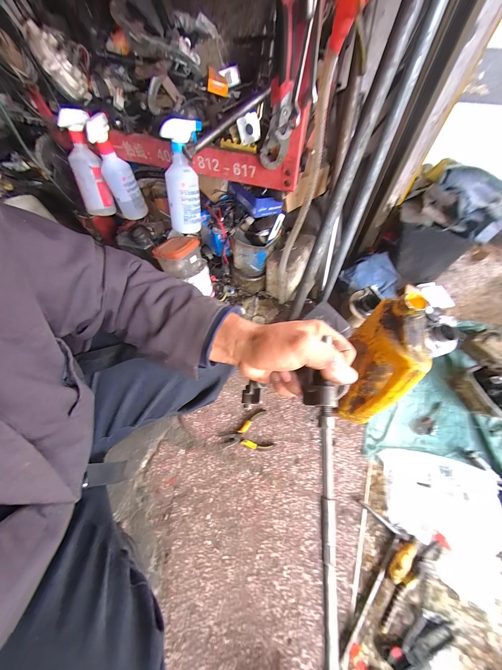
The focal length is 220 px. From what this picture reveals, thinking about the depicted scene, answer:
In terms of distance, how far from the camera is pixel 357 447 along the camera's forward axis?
0.578 metres

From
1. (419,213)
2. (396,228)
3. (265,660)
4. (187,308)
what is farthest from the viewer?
(396,228)

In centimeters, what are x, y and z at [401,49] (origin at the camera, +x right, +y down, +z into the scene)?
(26.3, -50.0, 39.0)

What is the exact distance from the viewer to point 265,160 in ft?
1.429

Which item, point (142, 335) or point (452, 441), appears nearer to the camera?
point (142, 335)

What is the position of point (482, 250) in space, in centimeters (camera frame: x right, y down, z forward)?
(94.2, -34.1, 90.4)

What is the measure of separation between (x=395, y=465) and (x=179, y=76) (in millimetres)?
1082

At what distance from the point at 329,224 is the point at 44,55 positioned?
0.701m

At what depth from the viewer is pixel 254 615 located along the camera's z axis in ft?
1.462

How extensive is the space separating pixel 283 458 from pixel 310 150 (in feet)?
2.259

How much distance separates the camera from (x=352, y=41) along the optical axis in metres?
0.467

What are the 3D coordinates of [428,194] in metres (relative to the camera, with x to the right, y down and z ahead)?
(0.563, -0.447, 0.708)

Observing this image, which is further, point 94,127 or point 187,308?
point 94,127

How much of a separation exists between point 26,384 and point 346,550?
0.660 metres

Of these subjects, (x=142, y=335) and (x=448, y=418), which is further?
(x=448, y=418)

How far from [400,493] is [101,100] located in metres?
1.153

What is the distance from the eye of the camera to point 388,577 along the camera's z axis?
1.488ft

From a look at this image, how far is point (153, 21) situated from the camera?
0.617 m

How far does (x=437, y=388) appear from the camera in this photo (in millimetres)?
647

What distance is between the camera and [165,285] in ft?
0.864

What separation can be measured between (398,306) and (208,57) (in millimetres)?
790

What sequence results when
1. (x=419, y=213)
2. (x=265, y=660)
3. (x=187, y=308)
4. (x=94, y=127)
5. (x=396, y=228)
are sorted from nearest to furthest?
(x=187, y=308), (x=265, y=660), (x=94, y=127), (x=419, y=213), (x=396, y=228)

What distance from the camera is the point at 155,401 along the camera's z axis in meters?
0.330
